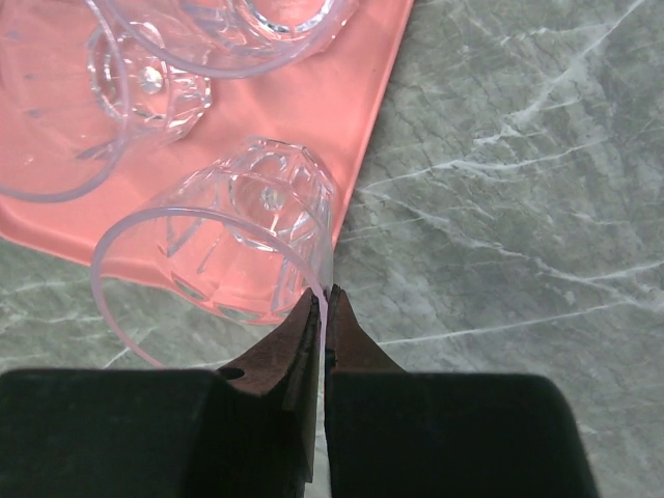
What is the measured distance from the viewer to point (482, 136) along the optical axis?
0.682ft

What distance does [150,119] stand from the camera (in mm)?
220

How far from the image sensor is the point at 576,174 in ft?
0.689

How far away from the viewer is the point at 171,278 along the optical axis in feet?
0.868

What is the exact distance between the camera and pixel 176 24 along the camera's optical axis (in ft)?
0.657

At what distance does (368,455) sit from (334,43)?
0.200 metres

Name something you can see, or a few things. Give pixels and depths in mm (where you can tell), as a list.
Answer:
- glass (223, 244)
- tray (358, 99): 203 mm

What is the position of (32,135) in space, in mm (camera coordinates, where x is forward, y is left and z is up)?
(232, 177, 64)

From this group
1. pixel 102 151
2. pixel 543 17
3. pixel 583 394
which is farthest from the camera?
pixel 583 394

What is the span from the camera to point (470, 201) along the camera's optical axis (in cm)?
22.2

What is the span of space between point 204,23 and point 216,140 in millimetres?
57

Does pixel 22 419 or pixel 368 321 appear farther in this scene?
pixel 368 321

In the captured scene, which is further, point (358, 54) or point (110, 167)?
point (110, 167)

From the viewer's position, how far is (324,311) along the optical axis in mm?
121

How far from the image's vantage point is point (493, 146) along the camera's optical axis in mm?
209

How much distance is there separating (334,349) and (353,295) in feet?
0.539

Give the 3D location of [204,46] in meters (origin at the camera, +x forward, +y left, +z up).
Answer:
(0.203, 0.068, 0.101)
